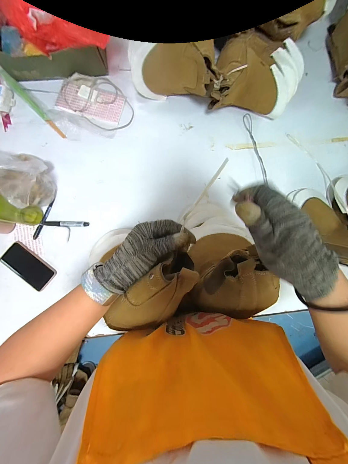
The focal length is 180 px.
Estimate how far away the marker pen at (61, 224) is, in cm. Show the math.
Opposite edges: (40, 224), (89, 224)
True span parallel to the image plane ≈ 15.7 cm
Span in pixels = 89 - 40 = 49 px
Depth = focal length × true span / span in pixels = 180 × 15.7 / 49 = 57.7 cm
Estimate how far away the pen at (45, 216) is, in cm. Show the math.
Opposite edges: (54, 198), (34, 239)
True span parallel to the image plane ≈ 14.9 cm
Span in pixels = √((54 - 34)² + (239 - 198)²) = 46 px
Depth = focal length × true span / span in pixels = 180 × 14.9 / 46 = 58.3 cm
